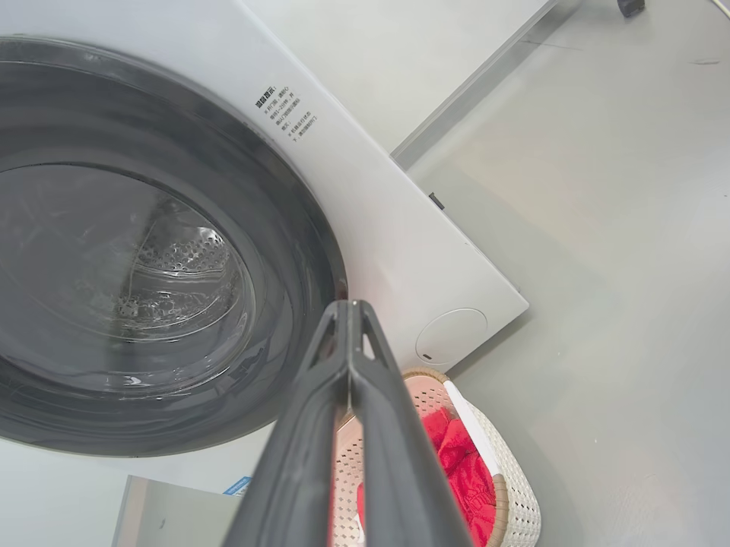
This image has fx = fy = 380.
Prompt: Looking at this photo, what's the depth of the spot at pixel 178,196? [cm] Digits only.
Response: 35.7

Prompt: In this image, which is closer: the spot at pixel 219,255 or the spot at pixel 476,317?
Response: spot at pixel 219,255

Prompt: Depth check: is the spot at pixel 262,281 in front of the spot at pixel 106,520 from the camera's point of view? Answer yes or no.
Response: Yes

